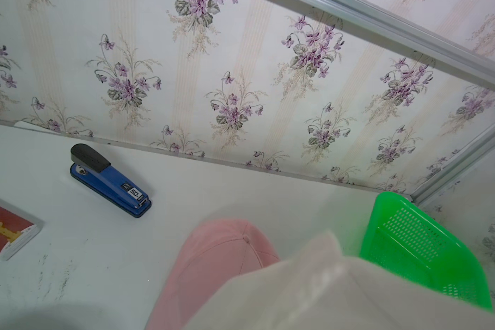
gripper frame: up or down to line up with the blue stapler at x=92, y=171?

down

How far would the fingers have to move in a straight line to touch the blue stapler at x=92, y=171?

17.1 in

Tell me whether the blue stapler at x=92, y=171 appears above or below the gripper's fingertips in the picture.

above

